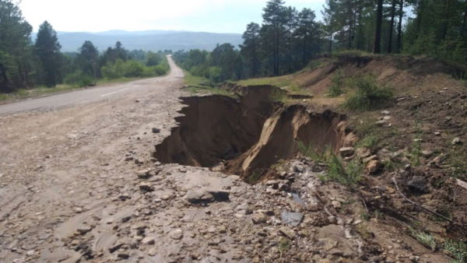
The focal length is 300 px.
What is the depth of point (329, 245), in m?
3.628
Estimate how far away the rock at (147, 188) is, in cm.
502.3
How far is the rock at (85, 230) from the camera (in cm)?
394.7
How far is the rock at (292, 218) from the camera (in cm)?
419.1
